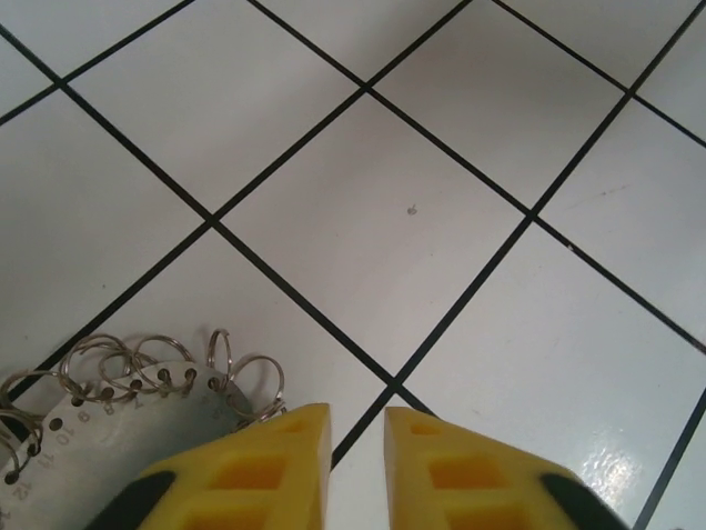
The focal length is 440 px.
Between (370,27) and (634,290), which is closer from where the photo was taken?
(634,290)

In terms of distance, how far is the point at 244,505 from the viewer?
0.193ft

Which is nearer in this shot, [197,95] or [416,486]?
[416,486]

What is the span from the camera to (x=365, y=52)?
0.22 m

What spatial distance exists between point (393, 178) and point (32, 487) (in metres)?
0.18

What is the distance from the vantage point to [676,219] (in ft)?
0.68

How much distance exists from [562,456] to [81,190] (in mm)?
220

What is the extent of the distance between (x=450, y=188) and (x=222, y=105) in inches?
4.42

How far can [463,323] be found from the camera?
0.18 metres

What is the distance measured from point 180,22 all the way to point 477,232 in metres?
0.18

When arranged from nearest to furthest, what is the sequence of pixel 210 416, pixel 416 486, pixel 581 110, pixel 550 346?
1. pixel 416 486
2. pixel 210 416
3. pixel 550 346
4. pixel 581 110

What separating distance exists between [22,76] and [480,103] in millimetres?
215

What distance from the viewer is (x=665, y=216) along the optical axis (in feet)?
0.68

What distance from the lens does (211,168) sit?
192 millimetres

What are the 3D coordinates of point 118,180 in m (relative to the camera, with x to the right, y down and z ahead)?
(-0.100, -0.036, 0.186)

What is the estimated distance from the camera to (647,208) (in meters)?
0.21

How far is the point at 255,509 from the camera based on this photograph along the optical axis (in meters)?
0.06

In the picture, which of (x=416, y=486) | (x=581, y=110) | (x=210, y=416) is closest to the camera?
(x=416, y=486)

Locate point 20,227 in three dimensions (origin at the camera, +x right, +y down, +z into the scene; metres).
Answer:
(-0.134, -0.015, 0.175)

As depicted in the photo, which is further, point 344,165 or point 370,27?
point 370,27

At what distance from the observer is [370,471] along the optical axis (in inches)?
6.18

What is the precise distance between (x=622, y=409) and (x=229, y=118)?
208 millimetres

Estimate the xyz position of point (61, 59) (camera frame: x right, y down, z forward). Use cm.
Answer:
(-13.7, -9.6, 20.4)
